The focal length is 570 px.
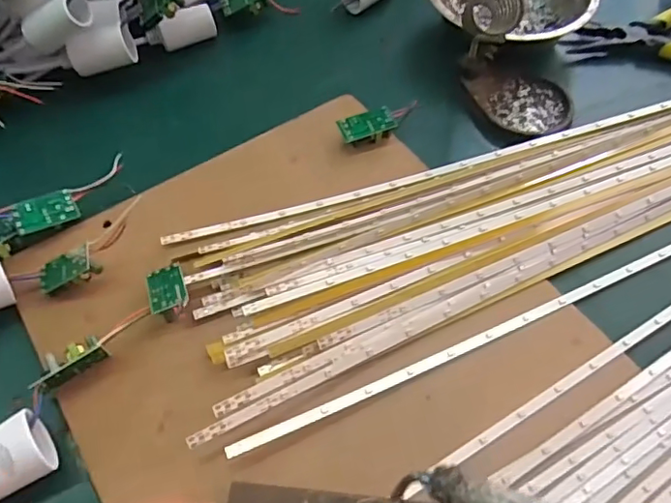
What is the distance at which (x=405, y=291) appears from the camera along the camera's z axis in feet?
1.061

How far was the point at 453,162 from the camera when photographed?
15.22 inches

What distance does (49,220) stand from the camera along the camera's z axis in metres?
0.346

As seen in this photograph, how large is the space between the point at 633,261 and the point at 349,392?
0.635 feet

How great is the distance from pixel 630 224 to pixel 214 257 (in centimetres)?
25.6

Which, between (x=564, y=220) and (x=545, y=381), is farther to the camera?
(x=564, y=220)

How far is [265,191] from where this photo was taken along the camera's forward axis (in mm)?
374

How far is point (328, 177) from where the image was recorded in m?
0.382

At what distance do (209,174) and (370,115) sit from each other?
0.117m

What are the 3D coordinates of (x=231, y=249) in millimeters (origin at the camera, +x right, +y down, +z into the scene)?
(-62, -1, 337)

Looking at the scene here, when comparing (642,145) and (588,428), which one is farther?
(642,145)

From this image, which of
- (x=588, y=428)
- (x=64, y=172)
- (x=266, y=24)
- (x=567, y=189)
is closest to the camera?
(x=588, y=428)

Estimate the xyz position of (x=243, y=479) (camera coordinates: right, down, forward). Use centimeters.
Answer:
(-4.3, 10.6, 26.3)

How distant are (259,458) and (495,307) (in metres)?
0.154

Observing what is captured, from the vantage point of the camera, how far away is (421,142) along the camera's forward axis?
400 millimetres

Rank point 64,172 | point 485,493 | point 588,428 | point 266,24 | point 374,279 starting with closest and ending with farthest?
point 485,493, point 588,428, point 374,279, point 64,172, point 266,24

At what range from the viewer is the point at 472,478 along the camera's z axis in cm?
27.5

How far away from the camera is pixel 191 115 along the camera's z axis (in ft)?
1.435

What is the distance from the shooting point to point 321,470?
0.884 feet

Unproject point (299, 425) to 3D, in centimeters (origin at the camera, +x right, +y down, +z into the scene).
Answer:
(-1.8, 8.7, 28.3)

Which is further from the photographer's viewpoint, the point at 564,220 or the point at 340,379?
the point at 564,220

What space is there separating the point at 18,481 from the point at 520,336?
0.868 ft

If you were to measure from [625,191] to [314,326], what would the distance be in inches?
8.58
